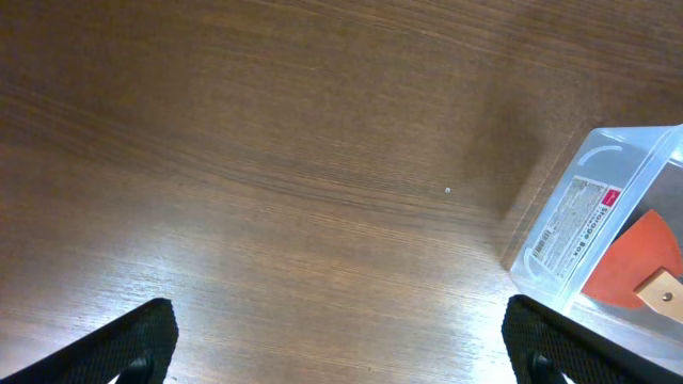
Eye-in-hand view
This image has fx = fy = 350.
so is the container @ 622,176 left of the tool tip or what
No

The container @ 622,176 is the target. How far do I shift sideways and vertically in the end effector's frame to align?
8.0 in right, 1.0 in down

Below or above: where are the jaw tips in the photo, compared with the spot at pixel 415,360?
Above

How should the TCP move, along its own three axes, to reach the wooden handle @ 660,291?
11.9 in right, 6.1 in down, 7.1 in forward

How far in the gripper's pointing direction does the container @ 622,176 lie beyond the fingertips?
6.2 in

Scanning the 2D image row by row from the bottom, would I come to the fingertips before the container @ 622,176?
Yes

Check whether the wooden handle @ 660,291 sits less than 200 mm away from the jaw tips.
No

